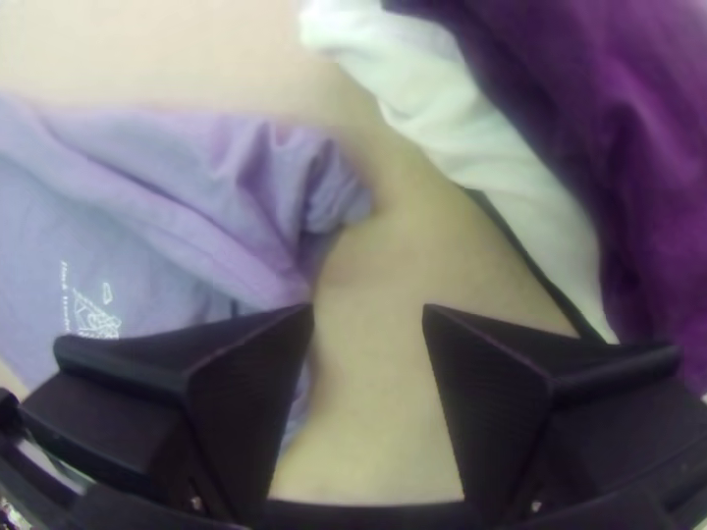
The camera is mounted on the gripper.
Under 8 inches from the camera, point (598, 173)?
Yep.
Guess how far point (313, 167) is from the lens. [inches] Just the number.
5.8
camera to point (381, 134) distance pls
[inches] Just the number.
6.8
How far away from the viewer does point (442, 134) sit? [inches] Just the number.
5.2
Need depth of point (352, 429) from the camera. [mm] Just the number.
202
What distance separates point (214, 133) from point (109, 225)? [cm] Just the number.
12.8
